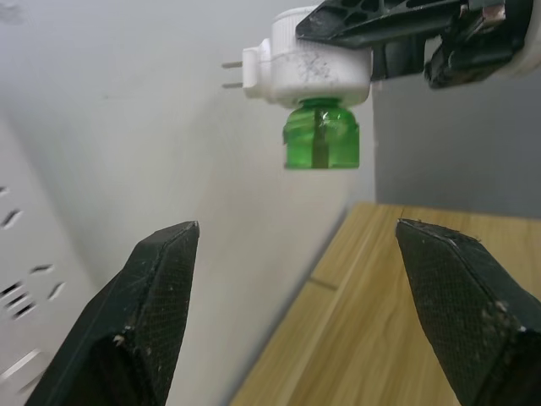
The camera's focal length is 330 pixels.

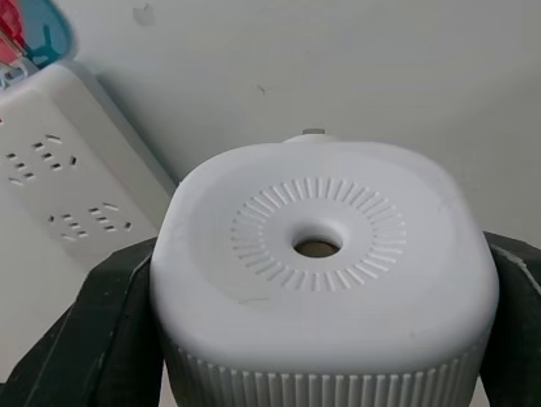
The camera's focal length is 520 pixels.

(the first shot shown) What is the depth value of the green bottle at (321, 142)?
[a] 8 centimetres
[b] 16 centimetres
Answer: [b]
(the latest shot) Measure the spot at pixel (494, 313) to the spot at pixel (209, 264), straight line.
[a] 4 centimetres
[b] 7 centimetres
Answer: [a]
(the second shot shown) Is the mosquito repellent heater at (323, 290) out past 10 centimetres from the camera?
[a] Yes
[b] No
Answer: [b]
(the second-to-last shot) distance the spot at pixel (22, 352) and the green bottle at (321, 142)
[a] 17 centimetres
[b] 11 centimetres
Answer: [a]
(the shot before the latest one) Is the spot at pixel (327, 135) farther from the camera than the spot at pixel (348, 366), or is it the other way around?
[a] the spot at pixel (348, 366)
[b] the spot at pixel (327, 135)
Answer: [a]
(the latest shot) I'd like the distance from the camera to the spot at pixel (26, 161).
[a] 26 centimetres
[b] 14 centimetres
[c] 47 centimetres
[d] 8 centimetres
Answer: [a]
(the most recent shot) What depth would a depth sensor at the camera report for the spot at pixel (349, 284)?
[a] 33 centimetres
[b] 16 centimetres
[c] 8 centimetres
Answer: [c]
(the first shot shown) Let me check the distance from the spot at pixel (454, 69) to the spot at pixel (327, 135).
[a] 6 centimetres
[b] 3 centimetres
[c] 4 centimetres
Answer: [a]
